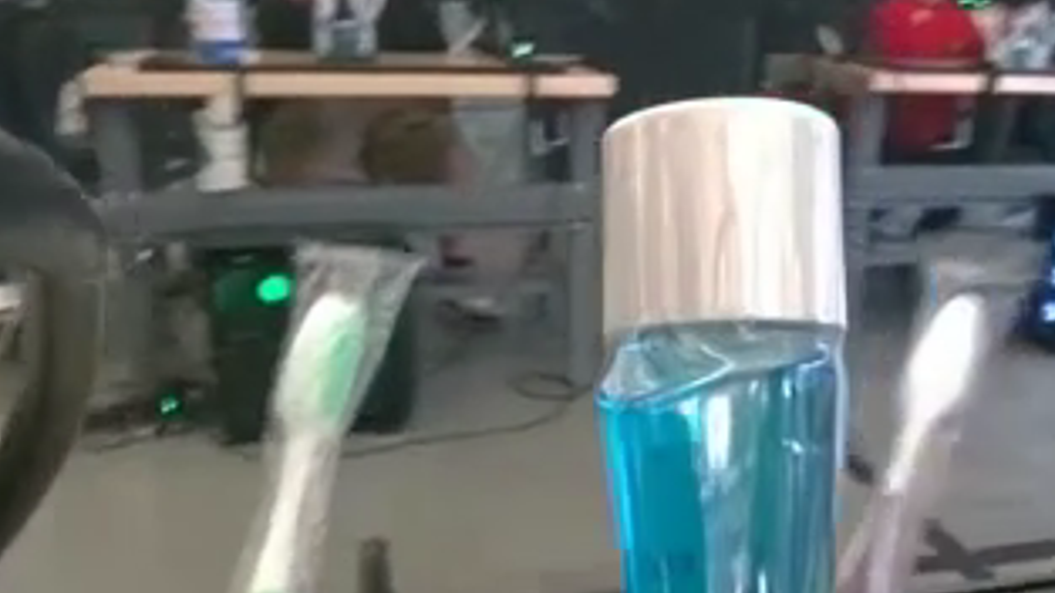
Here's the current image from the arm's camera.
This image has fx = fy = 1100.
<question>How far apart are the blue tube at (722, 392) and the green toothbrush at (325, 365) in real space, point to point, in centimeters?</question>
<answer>15.4</answer>
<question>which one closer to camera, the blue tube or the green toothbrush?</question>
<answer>blue tube</answer>
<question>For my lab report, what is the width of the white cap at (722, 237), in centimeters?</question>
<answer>2.1</answer>
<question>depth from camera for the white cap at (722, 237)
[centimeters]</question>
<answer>9.4</answer>
